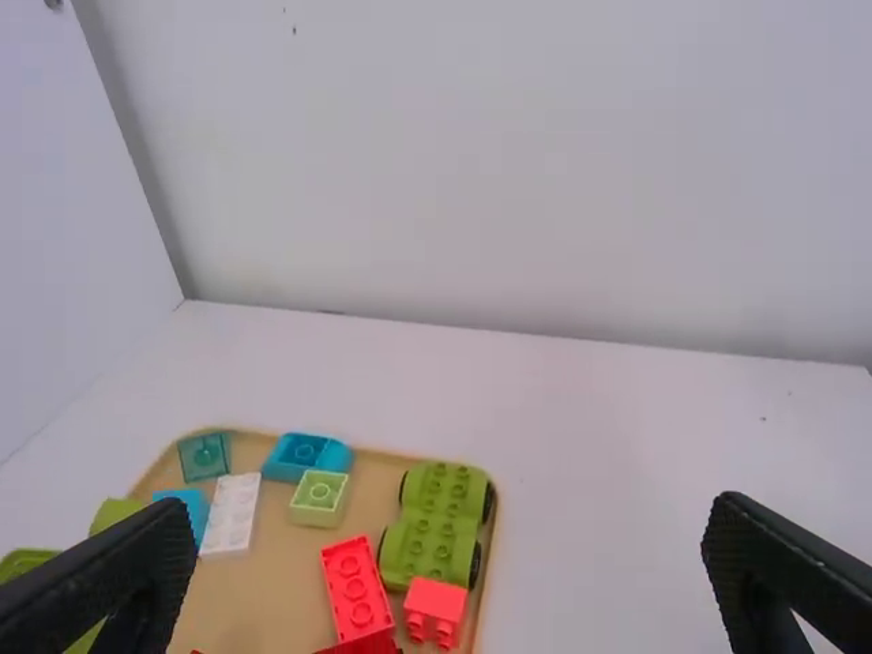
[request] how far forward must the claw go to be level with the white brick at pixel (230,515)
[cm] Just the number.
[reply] 20.4
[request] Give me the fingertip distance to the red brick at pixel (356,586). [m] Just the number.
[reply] 0.260
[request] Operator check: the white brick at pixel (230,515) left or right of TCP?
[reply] left
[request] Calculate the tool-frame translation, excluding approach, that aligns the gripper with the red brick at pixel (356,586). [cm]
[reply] left: 5.6, down: 20.6
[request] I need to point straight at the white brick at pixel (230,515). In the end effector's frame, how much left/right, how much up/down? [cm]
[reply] left: 15.1, down: 20.4
